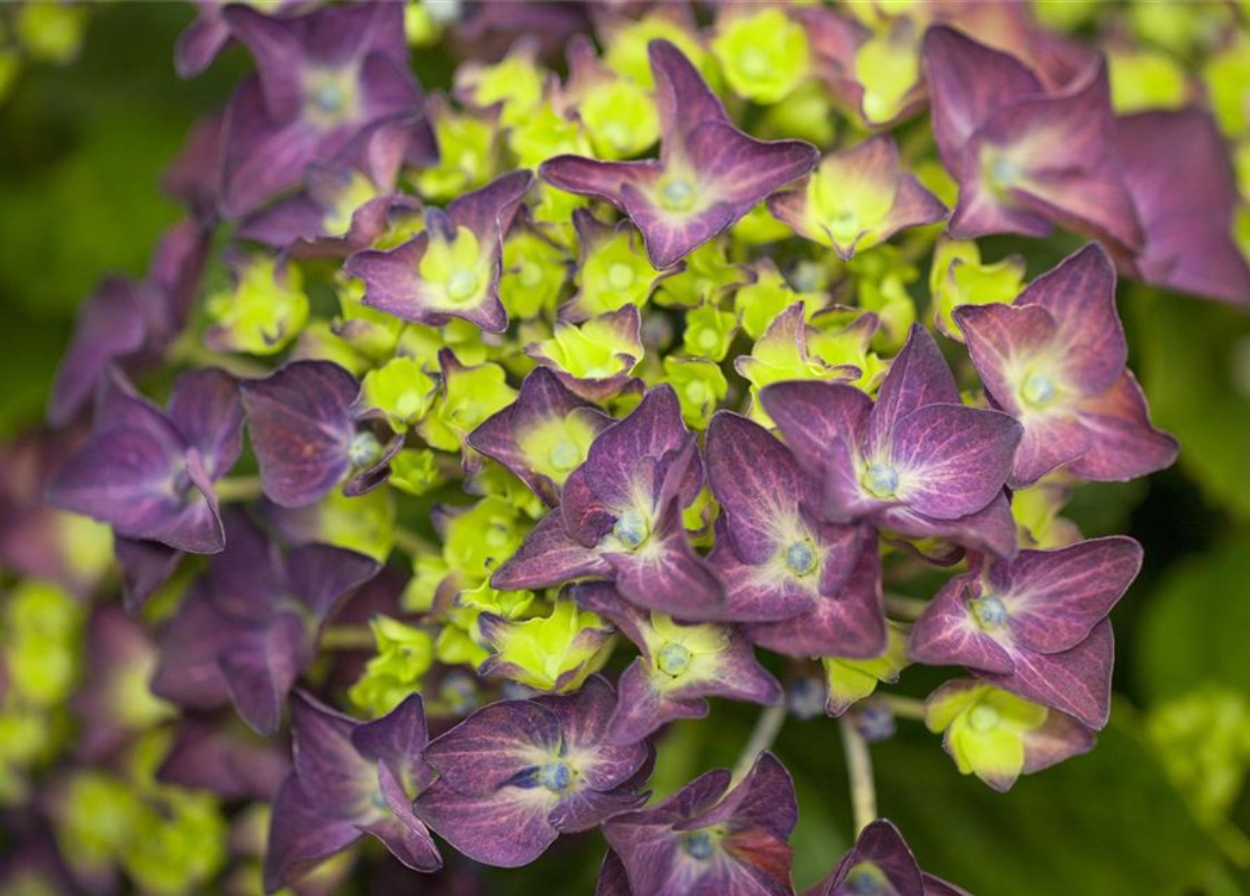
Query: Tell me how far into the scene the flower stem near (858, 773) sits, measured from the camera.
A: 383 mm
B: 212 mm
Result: B
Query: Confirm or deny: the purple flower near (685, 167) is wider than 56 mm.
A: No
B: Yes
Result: A
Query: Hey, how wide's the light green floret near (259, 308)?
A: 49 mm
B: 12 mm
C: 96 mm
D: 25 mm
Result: B
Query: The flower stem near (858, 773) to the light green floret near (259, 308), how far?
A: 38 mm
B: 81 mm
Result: B
